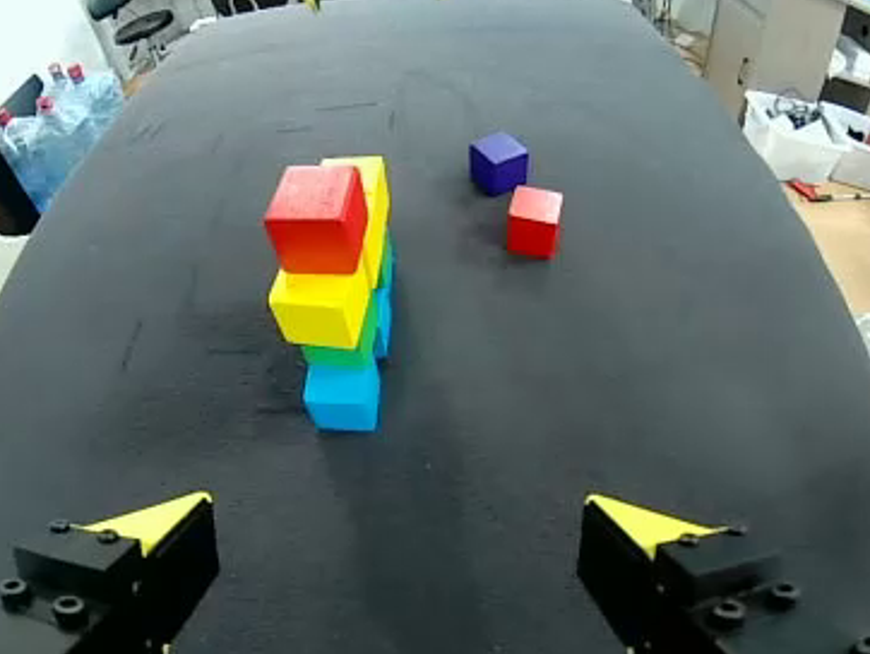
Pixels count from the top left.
Q: How wide does the blue cube seen at (x=337, y=393) measure, in centimeters? Answer in a sentence.
A: The blue cube seen at (x=337, y=393) is approximately 3.5 centimetres in width.
Q: Can you tell how far the purple cube seen at (x=498, y=162) is from the camera, in centimeters? Answer in a sentence.
A: The camera sees the purple cube seen at (x=498, y=162) at a depth of 32.3 centimetres.
Q: distance from camera to the blue cube seen at (x=337, y=393), in centimeters? Answer in a sentence.
A: The estimated depth of the blue cube seen at (x=337, y=393) from the camera is 23.1 centimetres.
Q: Which one is more in the foreground, the yellow cube seen at (x=320, y=308) or the small red cube seen at (x=534, y=205)? Answer in a sentence.
A: Of the yellow cube seen at (x=320, y=308) and the small red cube seen at (x=534, y=205), the camera is closer to the yellow cube.
